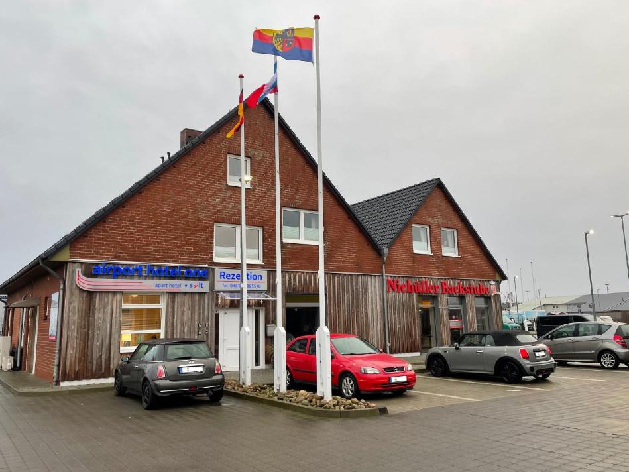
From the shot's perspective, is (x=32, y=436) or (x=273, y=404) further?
(x=273, y=404)

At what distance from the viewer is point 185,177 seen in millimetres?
16346

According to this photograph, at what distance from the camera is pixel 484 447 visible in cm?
671

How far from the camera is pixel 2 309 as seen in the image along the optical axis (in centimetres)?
5262

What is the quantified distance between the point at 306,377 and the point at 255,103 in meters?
7.53

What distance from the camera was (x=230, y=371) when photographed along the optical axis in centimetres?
1634

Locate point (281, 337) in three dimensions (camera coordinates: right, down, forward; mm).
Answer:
(-781, 2389, 11461)

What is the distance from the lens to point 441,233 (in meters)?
23.8

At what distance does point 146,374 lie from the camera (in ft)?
34.7

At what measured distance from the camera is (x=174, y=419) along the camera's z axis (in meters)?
9.34

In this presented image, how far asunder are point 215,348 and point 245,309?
3678 millimetres

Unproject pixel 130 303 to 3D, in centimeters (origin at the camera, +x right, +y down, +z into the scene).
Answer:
(-563, 208, 1492)

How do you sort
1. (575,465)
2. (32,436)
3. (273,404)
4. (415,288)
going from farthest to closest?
(415,288) → (273,404) → (32,436) → (575,465)

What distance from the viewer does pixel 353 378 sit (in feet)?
36.4

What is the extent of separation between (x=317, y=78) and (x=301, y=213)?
25.4ft

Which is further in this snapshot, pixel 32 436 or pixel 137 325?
pixel 137 325

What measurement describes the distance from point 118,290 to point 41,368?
176 inches

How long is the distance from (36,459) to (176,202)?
406 inches

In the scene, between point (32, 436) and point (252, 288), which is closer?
point (32, 436)

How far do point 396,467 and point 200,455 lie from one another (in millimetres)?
2645

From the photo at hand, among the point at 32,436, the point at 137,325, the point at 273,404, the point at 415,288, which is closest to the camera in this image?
the point at 32,436

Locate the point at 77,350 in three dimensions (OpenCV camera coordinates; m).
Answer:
(-6.66, 3.21, 13.73)

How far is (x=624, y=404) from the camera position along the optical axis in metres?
9.70
